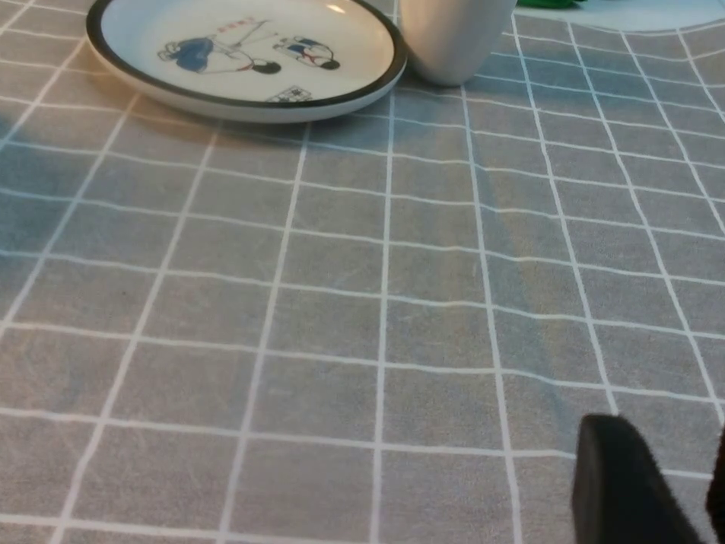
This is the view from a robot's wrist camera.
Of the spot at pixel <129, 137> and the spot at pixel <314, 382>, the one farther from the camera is the spot at pixel <129, 137>.
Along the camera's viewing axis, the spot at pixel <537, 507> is 24.0 cm out.
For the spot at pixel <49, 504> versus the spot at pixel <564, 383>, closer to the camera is the spot at pixel <49, 504>.
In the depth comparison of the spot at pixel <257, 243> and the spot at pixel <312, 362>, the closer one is the spot at pixel <312, 362>.
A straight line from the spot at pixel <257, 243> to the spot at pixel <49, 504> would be 14.3 cm long.
